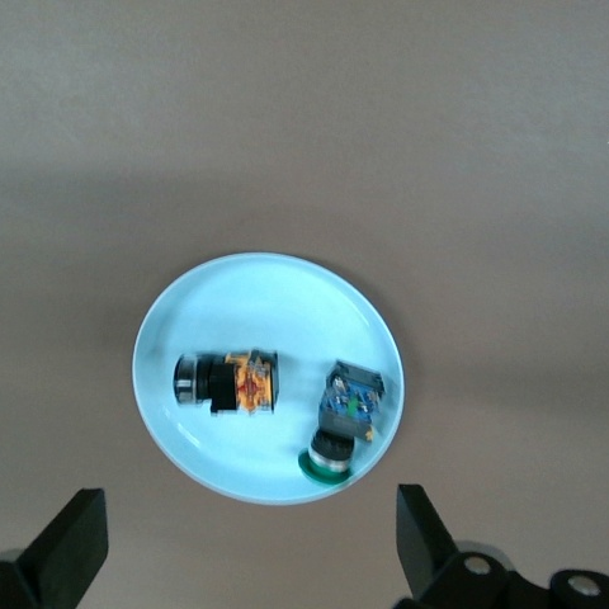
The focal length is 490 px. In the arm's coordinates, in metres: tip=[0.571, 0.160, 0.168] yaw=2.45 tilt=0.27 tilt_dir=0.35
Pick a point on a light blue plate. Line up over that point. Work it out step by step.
Light blue plate: at (279, 303)
Going straight down, the gripper lands at: (305, 322)
Offset right in the picture ≈ -0.017 m
Offset up in the picture ≈ 0.012 m
Picture right, in the arm's axes = (cos(yaw), sin(yaw)) = (cos(2.45), sin(2.45)) = (-0.770, 0.638)
Picture up, in the arm's axes = (-sin(yaw), cos(yaw)) = (-0.638, -0.770)
Move = offset right × picture right + offset up × picture up = -0.017 × (-0.770, 0.638) + 0.012 × (-0.638, -0.770) = (0.005, -0.020) m
Target = tip + move = (0.571, 0.160) + (0.005, -0.020) = (0.576, 0.140) m
Length of the move = √(0.005² + (-0.020)²) = 0.021 m
Lined up to begin with (within 0.02 m)? 0.021 ≥ 0.02, so no
